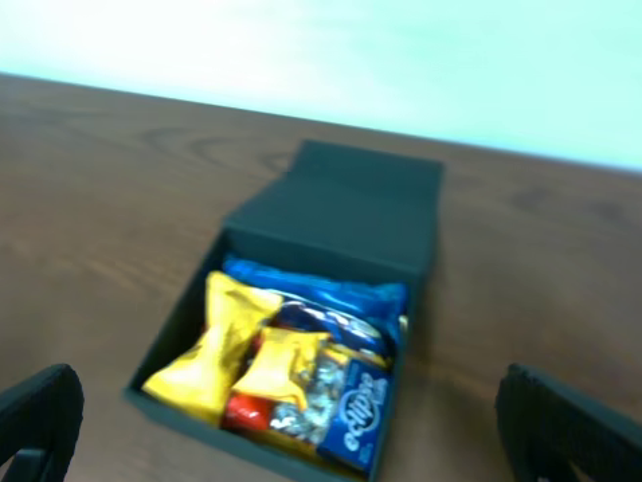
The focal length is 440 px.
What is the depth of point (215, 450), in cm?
37.6
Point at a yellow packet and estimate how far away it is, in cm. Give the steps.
Location: (190, 384)
Edges: (179, 407), (244, 285)
Apparent span = sqrt((244 - 179)**2 + (407 - 285)**2) = 138 px
True span ~ 11.1 cm
Depth = focal length * true span / apparent span = 440 * 11.1 / 138 = 35.4 cm
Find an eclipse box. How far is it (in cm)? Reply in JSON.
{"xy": [339, 223], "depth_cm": 45.1}
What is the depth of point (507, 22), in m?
0.473
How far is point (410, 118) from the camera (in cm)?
60.9
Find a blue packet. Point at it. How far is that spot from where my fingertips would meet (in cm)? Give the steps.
Where the fingertips would meet: at (282, 399), depth ~ 9.5 cm
Blue packet: at (348, 445), depth ~ 31.0 cm
Forward = object depth - fingertip depth = 31.0 - 9.5 = 21.5 cm
Right of the fingertips ~ 4.7 cm
Down from the fingertips ~ 11.2 cm
Straight-line distance = sqrt(forward**2 + right**2 + down**2) = sqrt(21.5**2 + 4.7**2 + 11.2**2) = 24.7 cm
